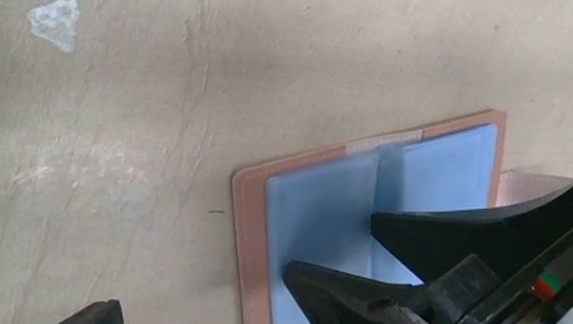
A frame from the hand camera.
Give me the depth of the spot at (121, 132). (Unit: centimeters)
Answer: About 22.1 centimeters from the camera.
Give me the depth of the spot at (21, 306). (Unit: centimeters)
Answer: About 22.1 centimeters from the camera.
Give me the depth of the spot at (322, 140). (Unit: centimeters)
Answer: About 27.0 centimeters from the camera.
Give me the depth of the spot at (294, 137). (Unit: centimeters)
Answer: About 26.1 centimeters from the camera.
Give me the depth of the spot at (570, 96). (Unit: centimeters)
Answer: About 35.0 centimeters from the camera.
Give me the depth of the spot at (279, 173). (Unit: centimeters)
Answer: About 26.2 centimeters from the camera.
